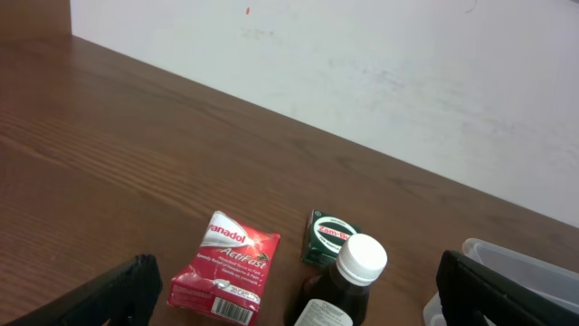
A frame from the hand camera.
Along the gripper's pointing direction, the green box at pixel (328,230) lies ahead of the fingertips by 19.7 cm.
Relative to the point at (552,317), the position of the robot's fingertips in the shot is higher.
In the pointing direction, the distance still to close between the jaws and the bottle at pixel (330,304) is 7.1 cm.
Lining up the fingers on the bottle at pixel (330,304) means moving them 2.8 cm to the right and 10.8 cm down.
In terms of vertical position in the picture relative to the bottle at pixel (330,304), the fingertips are further up.
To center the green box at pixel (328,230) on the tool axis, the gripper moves 4.3 cm to the right and 14.3 cm down.
